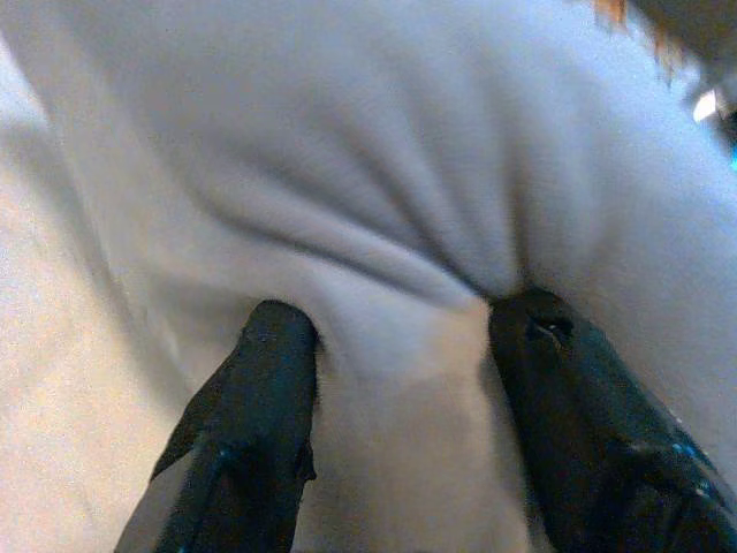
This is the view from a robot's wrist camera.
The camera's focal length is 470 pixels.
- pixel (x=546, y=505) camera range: 0.07 m.
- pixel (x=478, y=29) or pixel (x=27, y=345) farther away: Pixel (x=27, y=345).
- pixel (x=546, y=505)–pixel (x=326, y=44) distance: 0.08 m.
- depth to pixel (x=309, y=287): 0.08 m.
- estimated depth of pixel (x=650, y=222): 0.08 m.
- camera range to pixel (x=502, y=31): 0.08 m.
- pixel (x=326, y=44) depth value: 0.07 m.
